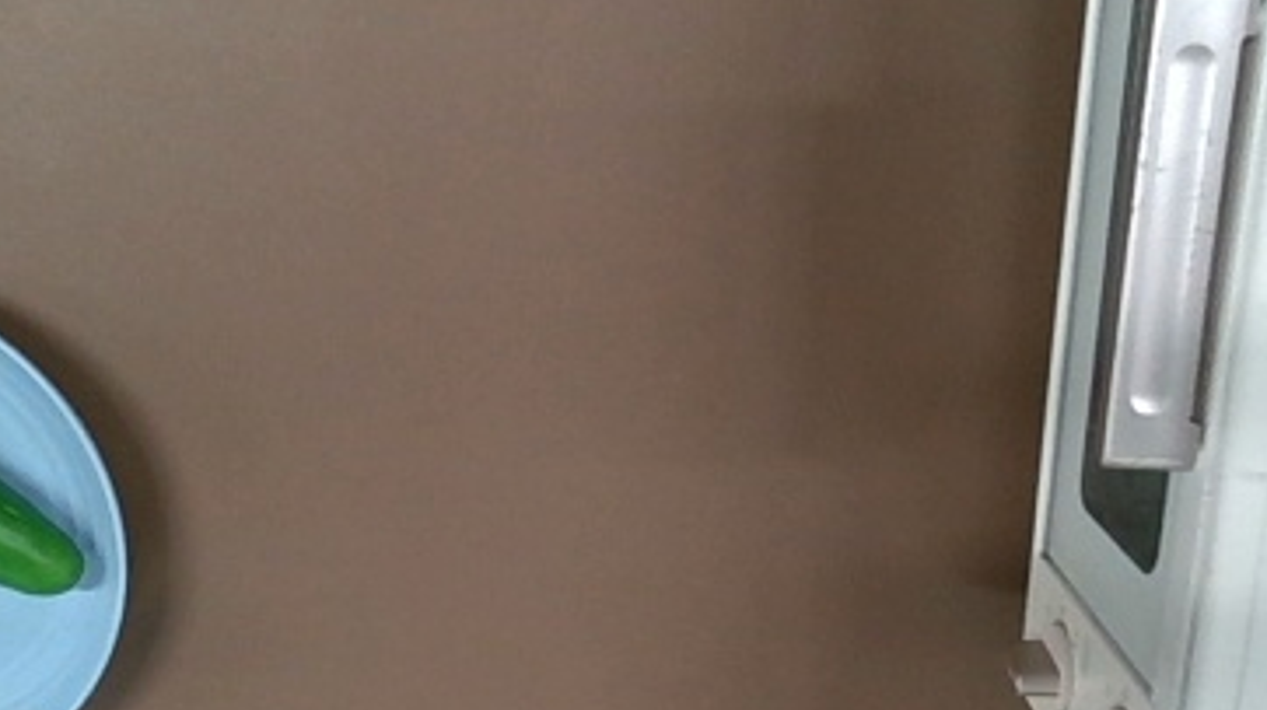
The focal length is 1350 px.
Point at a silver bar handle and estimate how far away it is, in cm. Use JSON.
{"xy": [1205, 15], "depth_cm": 34.8}
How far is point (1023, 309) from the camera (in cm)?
56.1
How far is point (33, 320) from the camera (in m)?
0.552
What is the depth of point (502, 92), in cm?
53.3
